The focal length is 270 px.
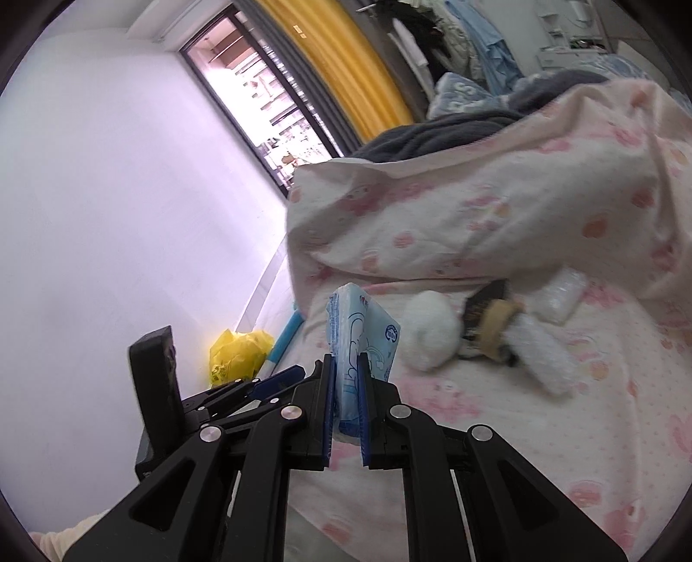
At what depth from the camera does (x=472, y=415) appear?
174 millimetres

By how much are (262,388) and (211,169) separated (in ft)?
6.077

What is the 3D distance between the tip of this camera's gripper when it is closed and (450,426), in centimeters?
11.6

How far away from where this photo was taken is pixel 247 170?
6.446 feet

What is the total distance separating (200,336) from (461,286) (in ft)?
4.000

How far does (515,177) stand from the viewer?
0.197 m

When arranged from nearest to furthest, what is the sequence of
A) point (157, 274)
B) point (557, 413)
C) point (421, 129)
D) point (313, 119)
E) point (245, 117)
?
point (557, 413), point (421, 129), point (157, 274), point (313, 119), point (245, 117)

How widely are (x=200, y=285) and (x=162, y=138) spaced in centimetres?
102.1

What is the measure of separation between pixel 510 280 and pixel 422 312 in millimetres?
117

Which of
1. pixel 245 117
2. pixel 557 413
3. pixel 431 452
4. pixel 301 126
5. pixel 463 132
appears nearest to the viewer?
pixel 431 452

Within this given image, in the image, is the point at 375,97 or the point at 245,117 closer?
the point at 375,97

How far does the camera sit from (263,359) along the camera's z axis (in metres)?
1.106

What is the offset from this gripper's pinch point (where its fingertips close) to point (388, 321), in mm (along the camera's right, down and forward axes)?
(21, -21, 9)

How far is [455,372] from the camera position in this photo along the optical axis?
21.3cm

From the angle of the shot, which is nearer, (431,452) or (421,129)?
(431,452)

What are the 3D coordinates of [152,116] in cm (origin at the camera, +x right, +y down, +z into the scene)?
(-125.8, -114.0, 108.6)

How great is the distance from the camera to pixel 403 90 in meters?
1.439

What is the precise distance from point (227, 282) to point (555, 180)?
1534mm

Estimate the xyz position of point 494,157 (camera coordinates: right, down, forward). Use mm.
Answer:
(155, -141, 221)

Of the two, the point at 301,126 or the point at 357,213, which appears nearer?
the point at 357,213

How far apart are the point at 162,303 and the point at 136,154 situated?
2.859ft

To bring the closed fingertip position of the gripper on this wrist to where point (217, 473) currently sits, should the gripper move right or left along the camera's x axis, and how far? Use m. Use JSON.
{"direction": "left", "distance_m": 0.035}

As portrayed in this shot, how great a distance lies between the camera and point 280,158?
2566mm

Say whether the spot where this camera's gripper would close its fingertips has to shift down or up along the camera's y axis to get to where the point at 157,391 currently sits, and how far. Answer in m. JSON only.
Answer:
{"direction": "down", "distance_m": 0.029}

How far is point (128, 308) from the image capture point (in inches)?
32.90

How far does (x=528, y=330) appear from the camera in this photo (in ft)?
0.535

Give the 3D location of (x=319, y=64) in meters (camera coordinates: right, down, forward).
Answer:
(-0.181, -1.580, 1.341)
